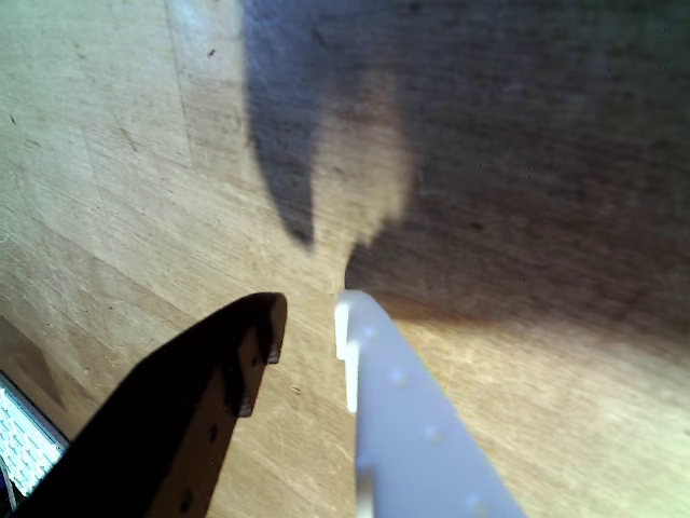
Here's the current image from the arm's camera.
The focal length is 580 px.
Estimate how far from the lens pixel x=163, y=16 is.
Depth: 4.8 in.

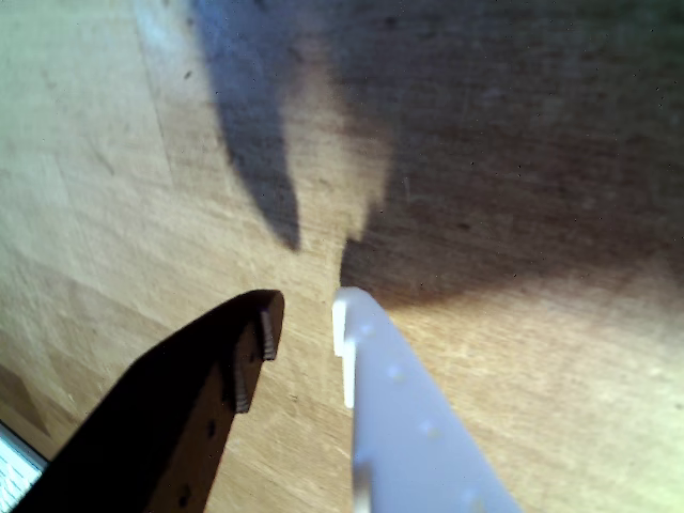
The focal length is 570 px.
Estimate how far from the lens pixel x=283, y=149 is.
Depth: 4.4 in.

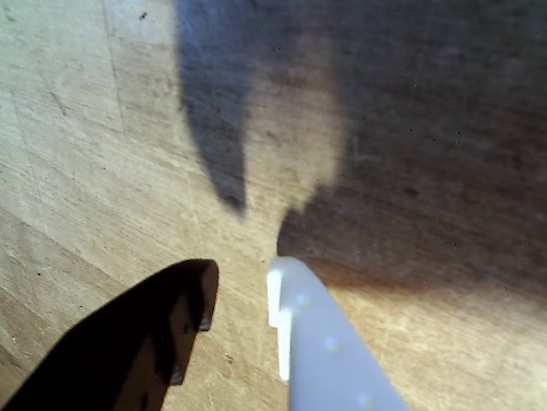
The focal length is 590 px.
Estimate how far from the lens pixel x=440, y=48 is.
Depth: 3.2 in.

